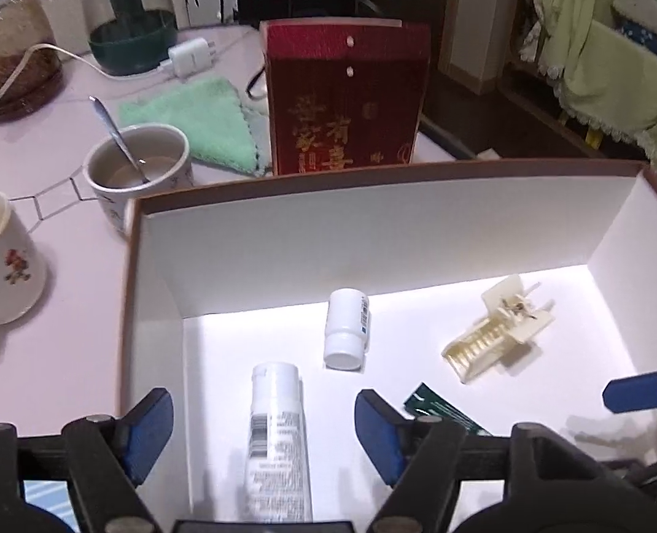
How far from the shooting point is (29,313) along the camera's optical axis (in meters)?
0.31

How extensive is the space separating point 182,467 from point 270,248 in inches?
5.48

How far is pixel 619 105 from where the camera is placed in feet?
4.76

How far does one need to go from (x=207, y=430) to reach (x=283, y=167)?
0.19m

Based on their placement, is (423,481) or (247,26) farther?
(247,26)

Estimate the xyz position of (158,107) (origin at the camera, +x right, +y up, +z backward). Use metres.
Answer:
(-0.172, 0.168, -0.432)

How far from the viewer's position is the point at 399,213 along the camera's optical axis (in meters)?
0.27

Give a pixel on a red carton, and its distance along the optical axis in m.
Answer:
[345,99], 0.291 m

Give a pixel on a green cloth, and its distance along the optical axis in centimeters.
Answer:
[206, 122], 43.3 centimeters

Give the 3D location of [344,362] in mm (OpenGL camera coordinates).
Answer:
(11, -60, -282)

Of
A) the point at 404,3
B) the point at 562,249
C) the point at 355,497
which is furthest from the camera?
the point at 404,3

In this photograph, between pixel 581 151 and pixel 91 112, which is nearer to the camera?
pixel 91 112

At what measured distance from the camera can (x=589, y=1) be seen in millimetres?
1347

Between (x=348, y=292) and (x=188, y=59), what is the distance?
0.41 m

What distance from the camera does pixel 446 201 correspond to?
0.873ft

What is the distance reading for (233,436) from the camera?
0.26 meters

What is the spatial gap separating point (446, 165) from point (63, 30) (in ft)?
3.33

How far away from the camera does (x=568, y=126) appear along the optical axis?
180.5 centimetres

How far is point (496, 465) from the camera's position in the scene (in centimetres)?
8.8
